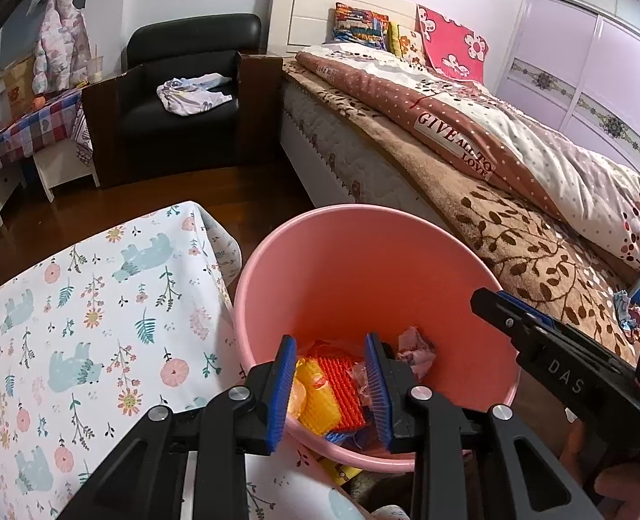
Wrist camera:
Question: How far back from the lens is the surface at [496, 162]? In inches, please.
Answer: 14.7 inches

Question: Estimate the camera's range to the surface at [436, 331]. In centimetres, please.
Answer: 28.3 centimetres

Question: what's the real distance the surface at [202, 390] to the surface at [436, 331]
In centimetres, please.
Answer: 24.6 centimetres

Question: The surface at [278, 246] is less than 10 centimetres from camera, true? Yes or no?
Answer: no

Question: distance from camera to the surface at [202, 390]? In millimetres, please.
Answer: 155 millimetres

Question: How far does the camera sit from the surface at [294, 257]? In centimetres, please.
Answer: 23.4 centimetres

